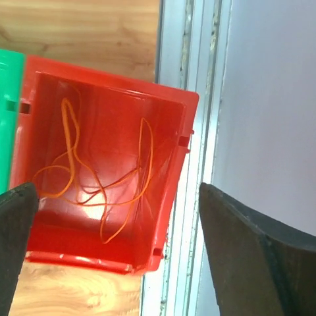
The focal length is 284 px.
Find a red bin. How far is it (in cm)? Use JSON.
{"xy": [178, 98], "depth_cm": 19.6}
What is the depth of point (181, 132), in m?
0.199
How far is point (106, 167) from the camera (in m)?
0.280
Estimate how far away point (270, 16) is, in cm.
22.6
